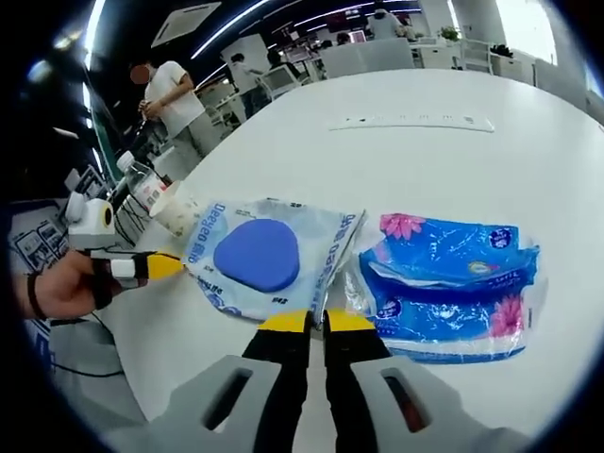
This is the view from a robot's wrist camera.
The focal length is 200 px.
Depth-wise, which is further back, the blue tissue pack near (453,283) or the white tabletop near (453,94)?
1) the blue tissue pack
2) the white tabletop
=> 2)
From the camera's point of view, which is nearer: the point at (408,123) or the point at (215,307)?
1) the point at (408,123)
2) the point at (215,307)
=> 2)
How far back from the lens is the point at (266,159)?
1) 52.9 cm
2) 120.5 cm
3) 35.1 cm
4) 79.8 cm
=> 3)
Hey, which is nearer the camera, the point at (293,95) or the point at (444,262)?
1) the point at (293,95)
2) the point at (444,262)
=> 2)
